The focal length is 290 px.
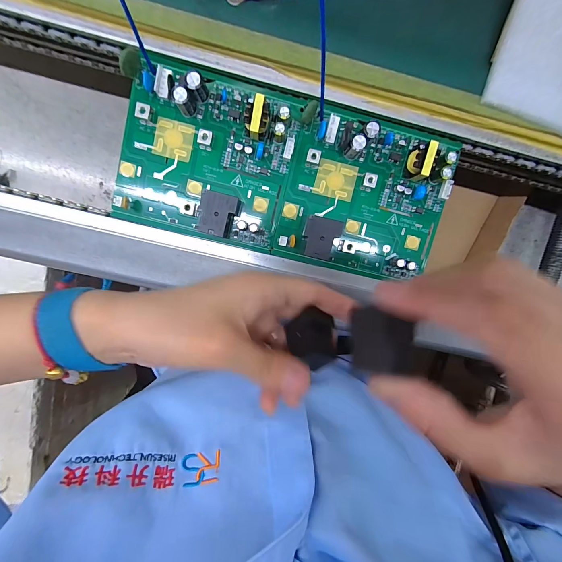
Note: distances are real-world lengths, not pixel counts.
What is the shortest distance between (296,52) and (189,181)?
0.400 ft

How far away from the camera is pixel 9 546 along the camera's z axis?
117 millimetres

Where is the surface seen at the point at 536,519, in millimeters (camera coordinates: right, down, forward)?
(178, 166, 204)

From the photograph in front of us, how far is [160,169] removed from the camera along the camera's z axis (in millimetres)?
231

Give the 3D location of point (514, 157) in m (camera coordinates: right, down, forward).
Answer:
(0.195, -0.103, 0.244)

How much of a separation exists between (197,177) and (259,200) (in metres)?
0.051

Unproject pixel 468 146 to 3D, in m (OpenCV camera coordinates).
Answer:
(0.154, -0.111, 0.241)

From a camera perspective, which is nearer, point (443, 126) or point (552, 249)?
point (443, 126)

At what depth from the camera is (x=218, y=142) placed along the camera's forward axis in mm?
231

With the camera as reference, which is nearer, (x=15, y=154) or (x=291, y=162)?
(x=291, y=162)

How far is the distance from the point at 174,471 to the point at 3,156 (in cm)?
37.7

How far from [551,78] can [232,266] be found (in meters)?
0.269

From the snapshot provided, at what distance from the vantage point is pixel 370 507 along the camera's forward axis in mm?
173

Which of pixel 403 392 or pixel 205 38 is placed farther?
pixel 205 38

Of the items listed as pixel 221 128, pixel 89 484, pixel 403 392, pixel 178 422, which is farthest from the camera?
pixel 221 128

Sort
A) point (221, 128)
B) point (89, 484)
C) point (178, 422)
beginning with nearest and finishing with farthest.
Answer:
point (89, 484)
point (178, 422)
point (221, 128)

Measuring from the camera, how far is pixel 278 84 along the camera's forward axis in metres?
0.224

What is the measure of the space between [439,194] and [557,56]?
0.114 m

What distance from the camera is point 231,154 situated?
0.759ft

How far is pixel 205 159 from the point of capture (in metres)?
0.231

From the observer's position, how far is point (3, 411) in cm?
48.7

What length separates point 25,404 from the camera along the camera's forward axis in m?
0.496

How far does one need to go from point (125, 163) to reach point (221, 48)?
0.110 m
